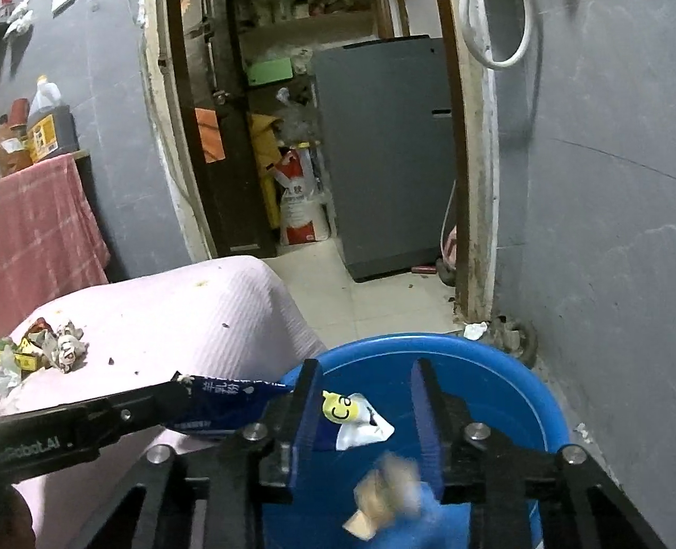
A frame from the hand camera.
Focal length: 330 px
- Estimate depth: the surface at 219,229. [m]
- 0.847m
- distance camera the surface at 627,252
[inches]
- 15.4in
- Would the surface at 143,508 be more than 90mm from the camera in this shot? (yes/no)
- no
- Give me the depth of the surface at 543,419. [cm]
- 20.3cm
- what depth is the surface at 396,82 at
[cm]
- 91.4cm
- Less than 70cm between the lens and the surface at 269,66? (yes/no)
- no
